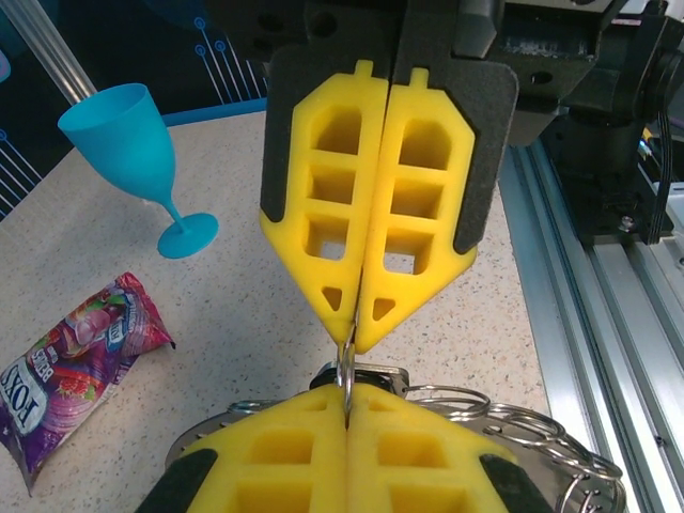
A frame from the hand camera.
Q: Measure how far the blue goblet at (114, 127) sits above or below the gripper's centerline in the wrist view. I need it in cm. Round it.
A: up: 1
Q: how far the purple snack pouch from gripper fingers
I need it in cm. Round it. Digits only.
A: 33
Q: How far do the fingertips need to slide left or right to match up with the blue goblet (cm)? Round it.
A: left: 20
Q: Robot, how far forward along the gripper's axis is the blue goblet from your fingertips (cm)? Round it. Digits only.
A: 29
